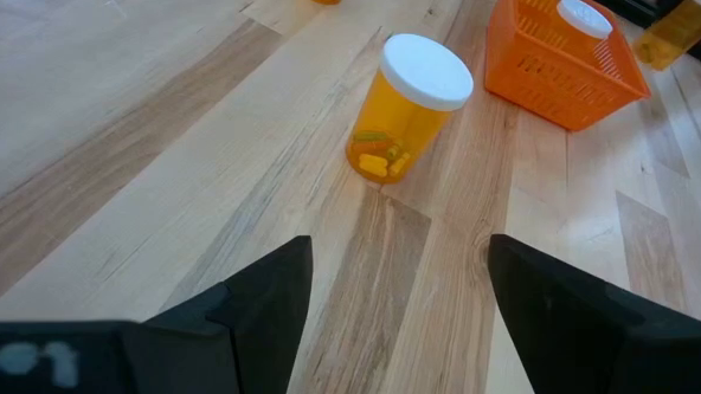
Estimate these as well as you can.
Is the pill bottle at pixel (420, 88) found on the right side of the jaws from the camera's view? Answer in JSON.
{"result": true}
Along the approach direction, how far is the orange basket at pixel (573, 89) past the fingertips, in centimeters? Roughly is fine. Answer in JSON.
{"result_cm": 19}
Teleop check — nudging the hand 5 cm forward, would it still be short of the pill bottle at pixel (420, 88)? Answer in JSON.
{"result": true}
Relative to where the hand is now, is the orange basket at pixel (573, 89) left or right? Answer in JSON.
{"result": "right"}
